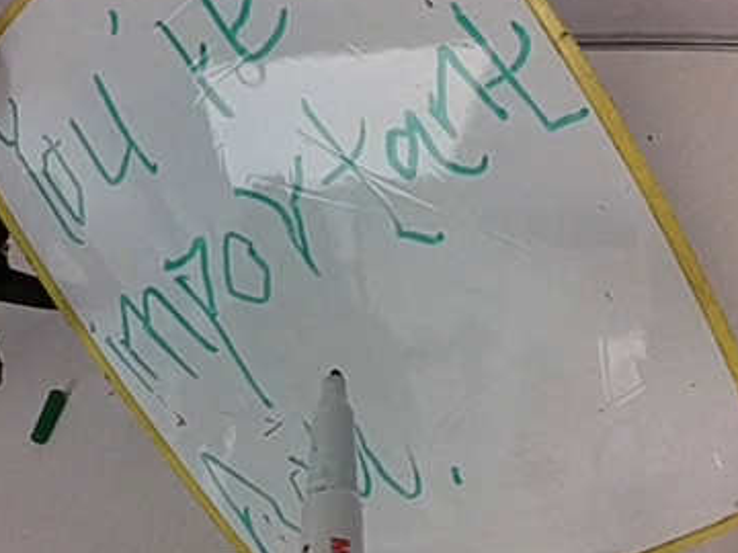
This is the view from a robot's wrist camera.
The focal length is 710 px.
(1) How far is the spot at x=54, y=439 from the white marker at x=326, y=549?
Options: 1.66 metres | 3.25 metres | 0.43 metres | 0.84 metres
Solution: 0.43 metres
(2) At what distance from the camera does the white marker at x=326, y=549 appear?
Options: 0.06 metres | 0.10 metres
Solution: 0.10 metres
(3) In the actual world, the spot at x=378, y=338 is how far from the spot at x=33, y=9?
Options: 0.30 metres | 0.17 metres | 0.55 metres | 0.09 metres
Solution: 0.17 metres
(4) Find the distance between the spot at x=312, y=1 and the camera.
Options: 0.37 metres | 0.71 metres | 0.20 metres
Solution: 0.20 metres
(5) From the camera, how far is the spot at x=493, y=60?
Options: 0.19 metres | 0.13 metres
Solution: 0.19 metres
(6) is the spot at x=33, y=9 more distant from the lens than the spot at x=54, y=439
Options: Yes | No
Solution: No
